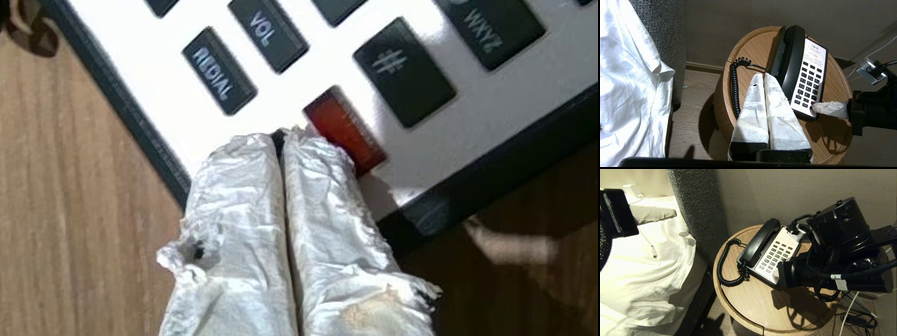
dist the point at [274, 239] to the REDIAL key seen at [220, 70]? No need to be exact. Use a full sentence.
The distance of the point at [274, 239] from the REDIAL key seen at [220, 70] is about 2 inches.
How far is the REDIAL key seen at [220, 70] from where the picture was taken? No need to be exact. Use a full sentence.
In camera coordinates, the REDIAL key seen at [220, 70] has a depth of 5 inches.
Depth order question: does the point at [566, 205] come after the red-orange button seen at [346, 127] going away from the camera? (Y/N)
Y
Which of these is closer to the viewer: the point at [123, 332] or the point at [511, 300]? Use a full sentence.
When the point at [123, 332] and the point at [511, 300] are compared by distance to the camera, the closer is the point at [511, 300].
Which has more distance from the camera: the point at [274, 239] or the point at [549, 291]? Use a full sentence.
Given the point at [549, 291] and the point at [274, 239], the farther one from the lens is the point at [549, 291].
